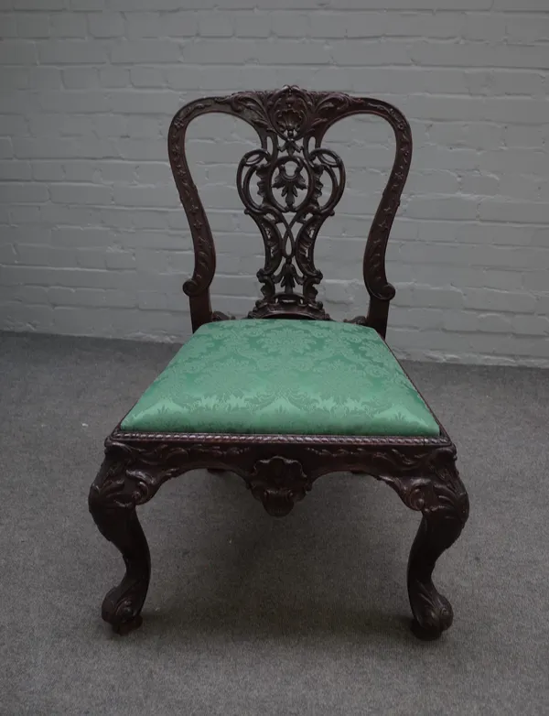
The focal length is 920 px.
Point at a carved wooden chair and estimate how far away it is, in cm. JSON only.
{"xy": [285, 362], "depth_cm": 178.6}
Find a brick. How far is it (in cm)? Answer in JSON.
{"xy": [145, 51], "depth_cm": 289.2}
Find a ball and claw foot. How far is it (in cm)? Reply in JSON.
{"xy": [432, 617], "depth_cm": 173.3}
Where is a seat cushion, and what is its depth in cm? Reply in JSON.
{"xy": [283, 385], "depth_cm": 169.1}
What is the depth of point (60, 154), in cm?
306.7
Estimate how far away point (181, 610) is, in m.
1.823
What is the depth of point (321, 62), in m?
2.831
